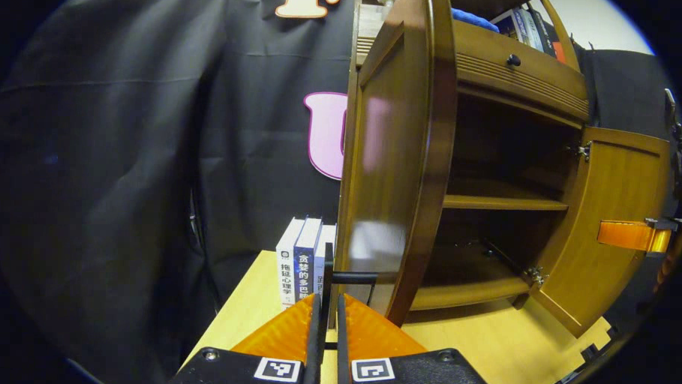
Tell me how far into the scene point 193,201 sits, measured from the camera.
605 mm

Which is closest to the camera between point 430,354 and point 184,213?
point 430,354

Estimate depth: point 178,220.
536 mm

